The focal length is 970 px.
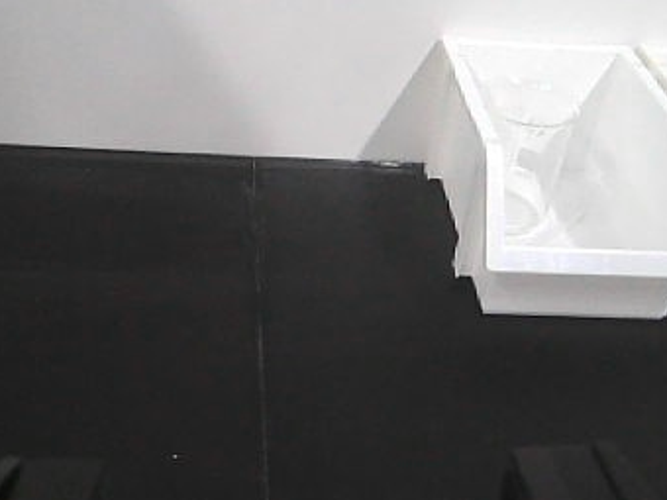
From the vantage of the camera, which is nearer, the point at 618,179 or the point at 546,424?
the point at 546,424

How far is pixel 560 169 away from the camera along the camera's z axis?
2.532ft

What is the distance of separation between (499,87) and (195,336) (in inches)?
12.64

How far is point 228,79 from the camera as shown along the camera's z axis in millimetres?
758

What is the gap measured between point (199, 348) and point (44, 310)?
0.340 ft

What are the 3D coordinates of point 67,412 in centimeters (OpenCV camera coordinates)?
(-15.0, 9.2, 54.2)

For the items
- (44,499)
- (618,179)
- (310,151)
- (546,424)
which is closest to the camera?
(44,499)

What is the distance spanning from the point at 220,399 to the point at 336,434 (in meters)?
0.071

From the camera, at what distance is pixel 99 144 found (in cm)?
77.9

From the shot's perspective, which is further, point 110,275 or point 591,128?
point 591,128

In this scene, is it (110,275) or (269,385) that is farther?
(110,275)

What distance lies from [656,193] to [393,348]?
0.215 meters

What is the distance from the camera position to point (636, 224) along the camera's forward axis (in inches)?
27.10

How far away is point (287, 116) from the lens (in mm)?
782

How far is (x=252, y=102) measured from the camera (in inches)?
30.37

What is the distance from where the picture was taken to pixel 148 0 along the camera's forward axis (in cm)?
71.5

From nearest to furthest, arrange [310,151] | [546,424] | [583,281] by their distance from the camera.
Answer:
1. [546,424]
2. [583,281]
3. [310,151]

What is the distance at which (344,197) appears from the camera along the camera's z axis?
2.487 ft

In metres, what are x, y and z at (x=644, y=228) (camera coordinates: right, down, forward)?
(0.214, -0.015, 0.676)

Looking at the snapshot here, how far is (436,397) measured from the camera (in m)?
0.584

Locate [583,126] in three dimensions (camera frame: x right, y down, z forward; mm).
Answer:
(197, -97, 773)

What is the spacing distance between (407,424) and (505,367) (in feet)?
0.279

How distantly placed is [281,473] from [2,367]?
0.180m
